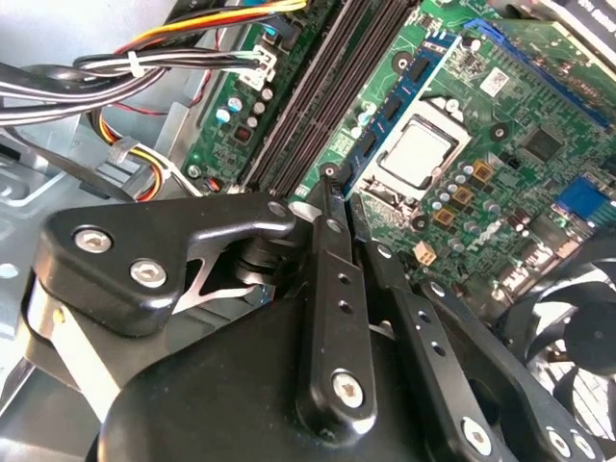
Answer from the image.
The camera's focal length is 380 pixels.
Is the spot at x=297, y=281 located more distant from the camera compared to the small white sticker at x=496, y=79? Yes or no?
no
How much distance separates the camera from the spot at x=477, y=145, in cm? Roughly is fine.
23 centimetres
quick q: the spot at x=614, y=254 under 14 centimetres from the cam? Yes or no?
no
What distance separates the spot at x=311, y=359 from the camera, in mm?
70 millimetres
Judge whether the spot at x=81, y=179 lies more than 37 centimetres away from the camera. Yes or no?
no
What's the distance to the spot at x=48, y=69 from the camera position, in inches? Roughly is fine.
6 inches
